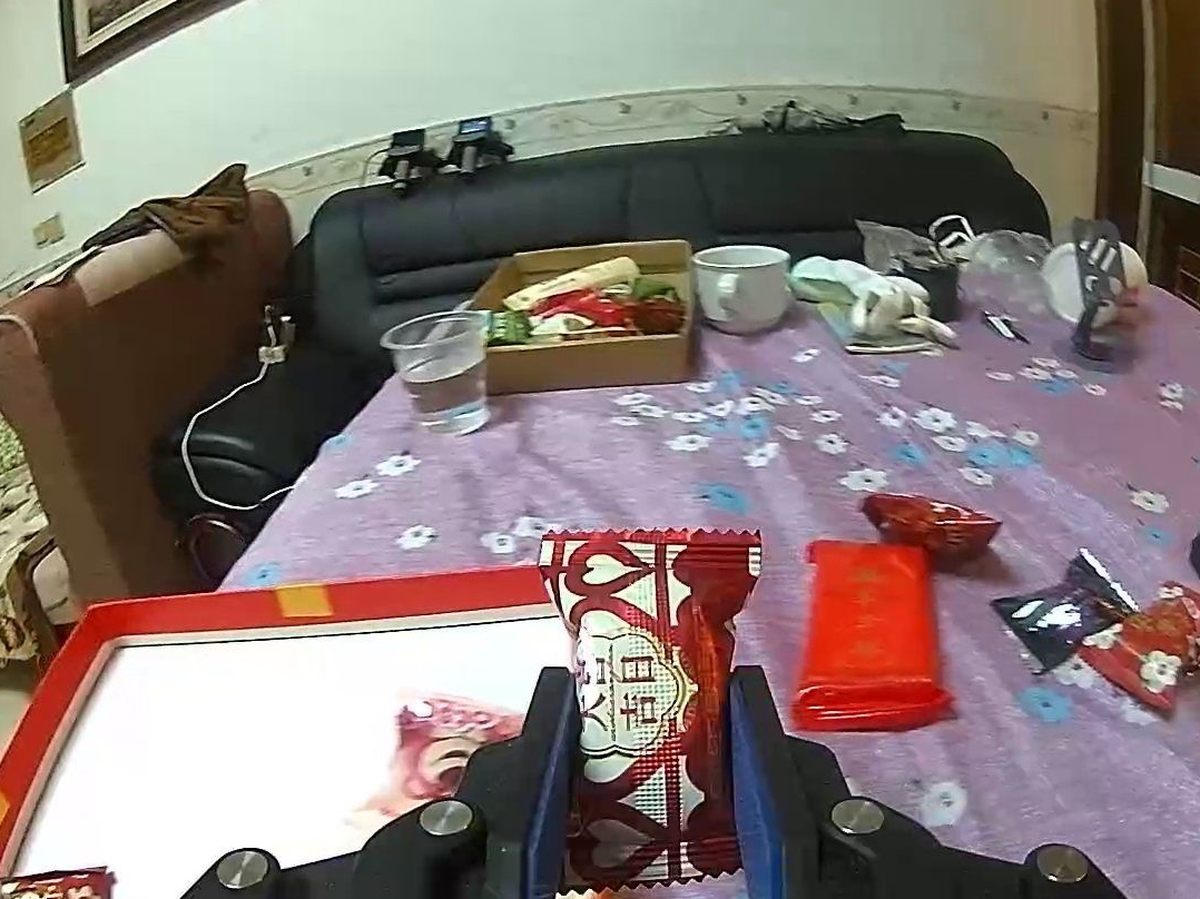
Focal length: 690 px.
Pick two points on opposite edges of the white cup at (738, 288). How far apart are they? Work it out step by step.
Physical size ≈ 8.3 cm
Edge pixels: (695, 290), (788, 287)
Size in the image = sqrt((788 - 695)^2 + (290 - 287)^2) = 93 px
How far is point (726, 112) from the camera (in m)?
1.55
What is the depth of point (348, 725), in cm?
24.9
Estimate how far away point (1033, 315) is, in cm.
59.2
